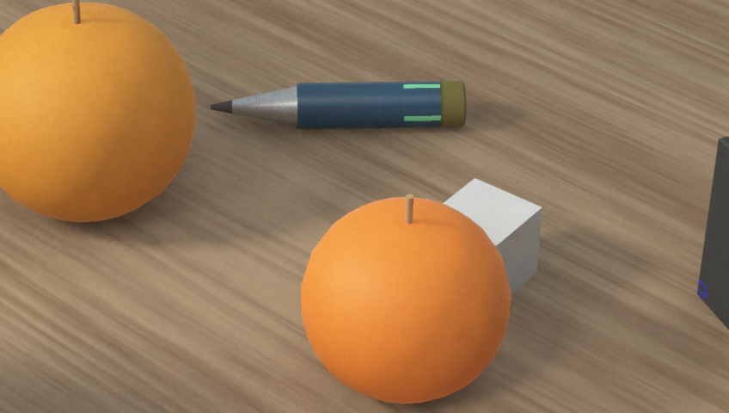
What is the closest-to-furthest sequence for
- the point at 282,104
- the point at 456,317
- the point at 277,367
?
the point at 456,317
the point at 277,367
the point at 282,104

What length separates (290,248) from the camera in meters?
0.788

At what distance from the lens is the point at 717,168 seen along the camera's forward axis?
73.6 cm

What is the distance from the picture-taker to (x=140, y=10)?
36.37 inches

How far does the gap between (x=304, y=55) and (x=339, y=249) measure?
219 mm

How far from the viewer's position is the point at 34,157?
0.755 m

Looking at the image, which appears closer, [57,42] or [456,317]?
[456,317]

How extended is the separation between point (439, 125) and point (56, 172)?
0.167 m

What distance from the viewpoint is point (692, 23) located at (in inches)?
36.38

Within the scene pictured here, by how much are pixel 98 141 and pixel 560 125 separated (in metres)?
0.202

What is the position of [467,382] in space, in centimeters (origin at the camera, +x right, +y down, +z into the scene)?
(3.4, 5.8, 70.4)

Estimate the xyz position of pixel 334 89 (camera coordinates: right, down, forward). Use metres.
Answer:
(-0.012, -0.046, 0.843)

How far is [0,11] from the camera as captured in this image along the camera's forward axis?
921 mm

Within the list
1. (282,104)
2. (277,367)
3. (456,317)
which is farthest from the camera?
(282,104)

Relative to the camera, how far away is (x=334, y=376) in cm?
71.0

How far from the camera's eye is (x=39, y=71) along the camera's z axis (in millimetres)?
753

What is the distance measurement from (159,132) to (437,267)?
0.134 meters

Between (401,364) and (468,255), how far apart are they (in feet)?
0.134

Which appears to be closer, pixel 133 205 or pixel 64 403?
pixel 64 403

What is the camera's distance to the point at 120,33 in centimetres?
76.6

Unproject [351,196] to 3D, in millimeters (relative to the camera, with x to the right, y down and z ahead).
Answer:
(-5, -4, 816)

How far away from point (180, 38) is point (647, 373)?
276 mm

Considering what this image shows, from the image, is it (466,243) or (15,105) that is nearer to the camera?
(466,243)
